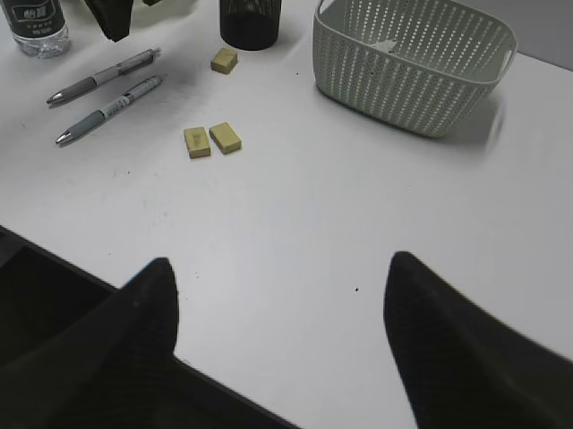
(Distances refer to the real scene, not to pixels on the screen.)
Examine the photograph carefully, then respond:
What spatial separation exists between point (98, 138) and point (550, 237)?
18.08 inches

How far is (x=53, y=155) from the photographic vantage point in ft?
1.42

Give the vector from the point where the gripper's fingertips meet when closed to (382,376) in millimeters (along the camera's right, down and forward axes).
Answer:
(72, 110, 212)

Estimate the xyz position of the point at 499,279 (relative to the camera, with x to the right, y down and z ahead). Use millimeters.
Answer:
(189, 73, 396)

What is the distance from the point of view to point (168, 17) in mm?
592

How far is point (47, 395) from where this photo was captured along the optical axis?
62 millimetres

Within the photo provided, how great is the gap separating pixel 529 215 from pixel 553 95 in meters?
0.23

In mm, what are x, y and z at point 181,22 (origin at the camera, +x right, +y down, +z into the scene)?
(-143, -233, 588)

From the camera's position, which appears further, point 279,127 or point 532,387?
point 279,127

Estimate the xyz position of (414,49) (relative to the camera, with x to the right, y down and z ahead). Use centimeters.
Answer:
(16.3, -19.2, 57.2)

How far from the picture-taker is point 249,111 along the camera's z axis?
0.50 m

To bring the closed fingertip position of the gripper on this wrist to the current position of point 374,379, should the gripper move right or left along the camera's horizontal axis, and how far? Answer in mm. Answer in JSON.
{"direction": "right", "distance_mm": 66}

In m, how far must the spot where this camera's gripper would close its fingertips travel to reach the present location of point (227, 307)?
0.25

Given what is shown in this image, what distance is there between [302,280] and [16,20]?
41.5 cm

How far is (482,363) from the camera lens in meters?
0.07

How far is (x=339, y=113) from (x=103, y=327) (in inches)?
18.07

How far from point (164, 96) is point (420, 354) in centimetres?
46.1

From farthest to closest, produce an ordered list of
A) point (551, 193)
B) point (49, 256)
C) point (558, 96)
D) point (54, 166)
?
point (558, 96) → point (551, 193) → point (54, 166) → point (49, 256)

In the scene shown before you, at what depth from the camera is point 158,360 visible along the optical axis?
0.10 meters

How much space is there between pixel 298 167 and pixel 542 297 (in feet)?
0.83

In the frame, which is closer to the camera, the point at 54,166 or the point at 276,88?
the point at 54,166

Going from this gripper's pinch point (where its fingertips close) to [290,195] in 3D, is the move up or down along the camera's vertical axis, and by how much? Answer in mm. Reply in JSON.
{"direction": "up", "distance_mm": 28}

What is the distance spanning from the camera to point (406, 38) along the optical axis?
0.57m

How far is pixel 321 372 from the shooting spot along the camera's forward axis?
0.33m

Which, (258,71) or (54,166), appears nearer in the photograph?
(54,166)

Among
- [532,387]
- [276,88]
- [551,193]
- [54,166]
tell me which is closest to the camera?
[532,387]

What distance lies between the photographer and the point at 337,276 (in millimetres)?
381
